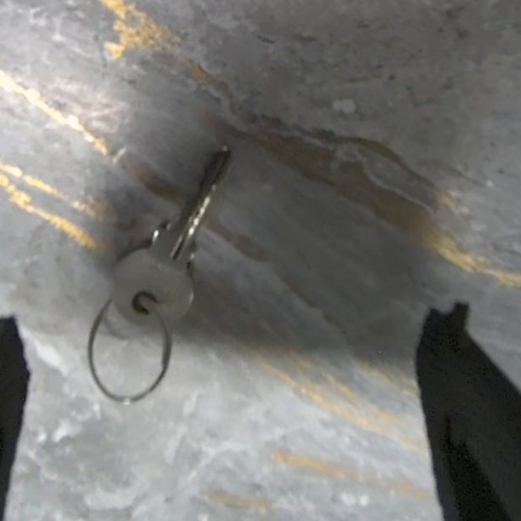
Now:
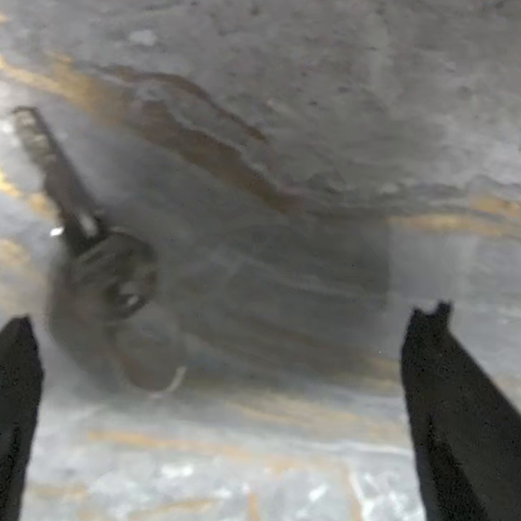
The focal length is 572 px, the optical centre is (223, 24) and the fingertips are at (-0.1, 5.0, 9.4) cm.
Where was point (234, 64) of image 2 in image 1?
[426, 132]
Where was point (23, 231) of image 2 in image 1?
[229, 269]
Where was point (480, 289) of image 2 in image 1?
out of view
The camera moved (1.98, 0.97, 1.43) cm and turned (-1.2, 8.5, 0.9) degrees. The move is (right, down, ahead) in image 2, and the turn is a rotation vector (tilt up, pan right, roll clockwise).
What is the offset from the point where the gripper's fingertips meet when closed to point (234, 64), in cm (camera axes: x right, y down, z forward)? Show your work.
In image 1: (426, 132)
Lens distortion: small
Without the rotation = (426, 132) rotated by (1.2, -8.5, -0.9) degrees = (336, 113)
Parallax in x = 336 − 234 = 102 px
Pixels from centre = 336 − 223 = 113 px
Depth = (focal length × move right − pixels from centre × move ahead) ÷ parallax = (572 × 1.98 − 113 × 1.43) ÷ 102 = (1132.56 − 161.59) ÷ 102 = 970.97 ÷ 102 = 9.5 cm
Right of the camera = (x − centre x) × depth ÷ focal length = (234 − 223) × 9.5 ÷ 572 = 0.2 cm
Down from the camera = (y − centre y) × depth ÷ focal length = (64 − 24) × 9.5 ÷ 572 = 0.7 cm
From the fingertips = (right, down, depth) − fingertips = (0.2, 0.7, 9.5) − (-0.1, 5.0, 9.4) = (0.3, -4.3, 0.1) cm
Between the fingers? no
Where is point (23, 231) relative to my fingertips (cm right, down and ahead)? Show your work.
In image 1: (229, 269)
Lens distortion: small
Without the rotation = (229, 269) rotated by (1.2, -8.5, -0.9) degrees = (148, 258)
Parallax in x = 148 − 23 = 125 px
Pixels from centre = 148 − 223 = -75 px
Depth = (focal length × move right − pixels from centre × move ahead) ÷ parallax = (572 × 1.98 − (-75) × 1.43) ÷ 125 = (1132.56 − (-107.25)) ÷ 125 = 1239.81 ÷ 125 = 9.9 cm
Right of the camera ≈ -3.5 cm
Down from the camera ≈ 3.4 cm
From the fingertips = (right, down, depth) − fingertips = (-3.5, 3.4, 9.9) − (-0.1, 5.0, 9.4) = (-3.4, -1.6, 0.5) cm
Between the fingers? maybe
